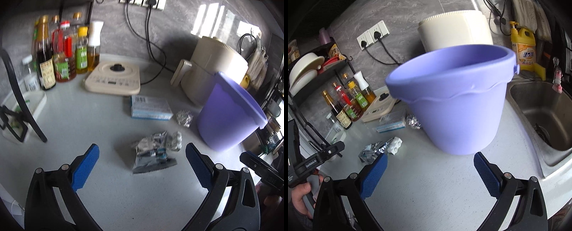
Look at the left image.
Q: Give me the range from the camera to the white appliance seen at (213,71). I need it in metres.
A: 0.269 metres
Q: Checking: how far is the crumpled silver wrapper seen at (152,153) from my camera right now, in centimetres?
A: 16.3 centimetres
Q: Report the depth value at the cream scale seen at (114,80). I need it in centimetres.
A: 31.9 centimetres
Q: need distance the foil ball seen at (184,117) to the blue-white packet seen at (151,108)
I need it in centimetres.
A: 9.0 centimetres
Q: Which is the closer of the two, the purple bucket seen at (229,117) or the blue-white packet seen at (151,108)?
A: the purple bucket
